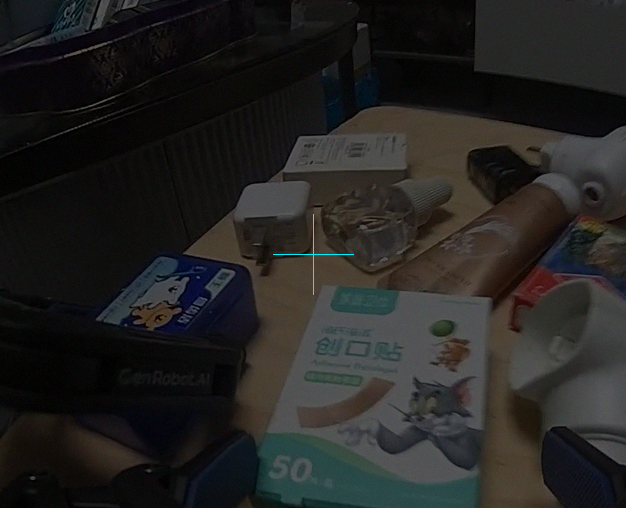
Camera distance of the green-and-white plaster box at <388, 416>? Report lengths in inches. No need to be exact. Roughly 6 in from the viewpoint.
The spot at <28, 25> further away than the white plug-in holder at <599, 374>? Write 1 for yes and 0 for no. 1
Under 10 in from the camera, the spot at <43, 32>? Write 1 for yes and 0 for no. 0
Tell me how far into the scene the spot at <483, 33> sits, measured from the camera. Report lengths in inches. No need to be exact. It's roughly 45 in from the lens.
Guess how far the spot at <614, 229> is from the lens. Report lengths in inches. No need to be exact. The spot at <614, 229> sits about 10 in away.
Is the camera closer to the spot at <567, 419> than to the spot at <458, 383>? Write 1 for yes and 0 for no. 1
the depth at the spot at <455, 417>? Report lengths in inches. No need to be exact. The depth is 6 in.
